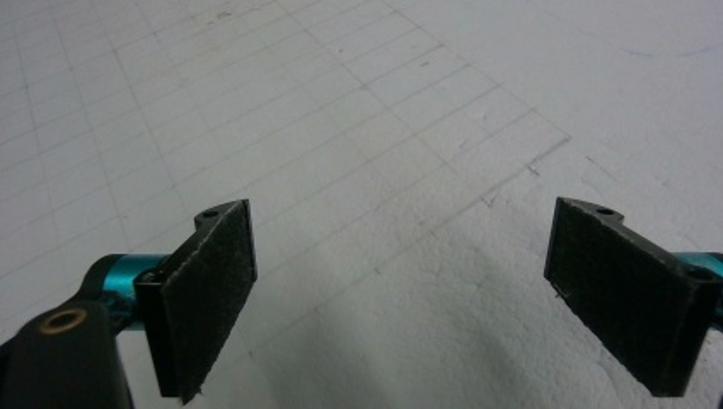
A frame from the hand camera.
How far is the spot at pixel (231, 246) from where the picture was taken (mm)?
approximately 84 mm
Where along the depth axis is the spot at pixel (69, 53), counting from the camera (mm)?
approximately 211 mm
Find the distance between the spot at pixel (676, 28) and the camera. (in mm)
approximately 176 mm
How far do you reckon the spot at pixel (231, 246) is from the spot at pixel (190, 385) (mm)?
approximately 30 mm
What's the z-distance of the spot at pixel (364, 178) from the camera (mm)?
approximately 146 mm
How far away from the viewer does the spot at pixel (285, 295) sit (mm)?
approximately 123 mm
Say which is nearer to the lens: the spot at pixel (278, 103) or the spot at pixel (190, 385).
the spot at pixel (190, 385)
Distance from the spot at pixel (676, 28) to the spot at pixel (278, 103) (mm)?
approximately 192 mm
